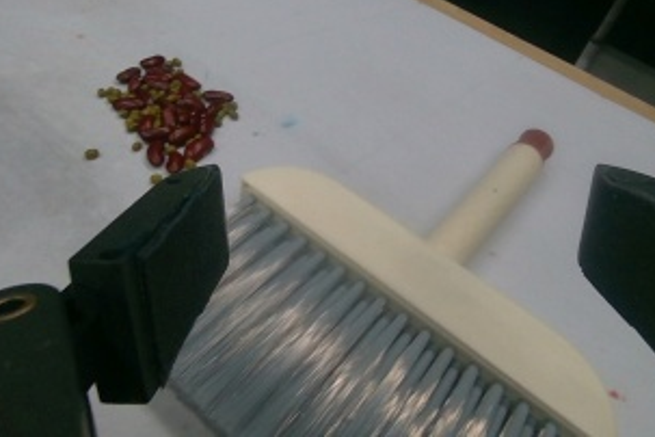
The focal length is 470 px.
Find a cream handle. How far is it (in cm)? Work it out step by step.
Position in the image: (483, 204)
Opposite edges: (480, 180), (510, 208)
Size in pixels = sqrt((510 - 480)^2 + (208 - 180)^2) = 41 px
True size: about 2.0 cm
Depth = focal length * true size / size in pixels = 470 * 2.0 / 41 = 22.9 cm
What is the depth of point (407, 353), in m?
0.158
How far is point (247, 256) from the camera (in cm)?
17.4
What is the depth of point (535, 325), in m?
0.170
